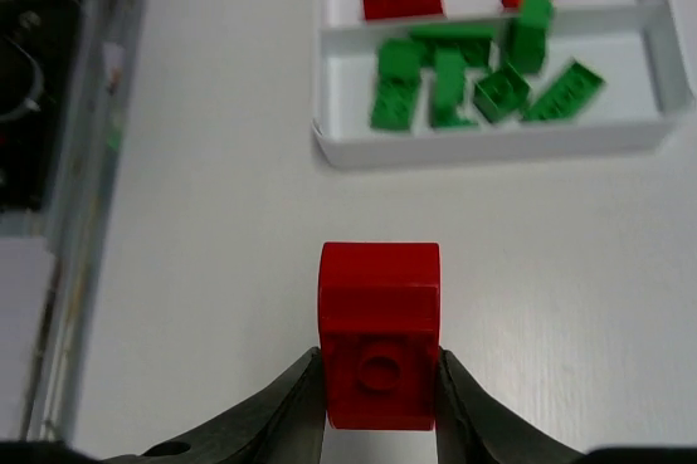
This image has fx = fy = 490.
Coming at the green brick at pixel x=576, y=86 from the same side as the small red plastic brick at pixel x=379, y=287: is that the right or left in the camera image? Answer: left
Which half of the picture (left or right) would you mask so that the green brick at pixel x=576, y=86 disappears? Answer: right
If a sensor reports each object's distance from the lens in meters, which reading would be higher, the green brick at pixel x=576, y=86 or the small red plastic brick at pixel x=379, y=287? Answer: the green brick
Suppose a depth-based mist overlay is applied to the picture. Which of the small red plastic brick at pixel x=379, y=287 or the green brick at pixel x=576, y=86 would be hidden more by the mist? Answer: the green brick
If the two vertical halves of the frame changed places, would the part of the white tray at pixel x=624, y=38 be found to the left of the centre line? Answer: yes
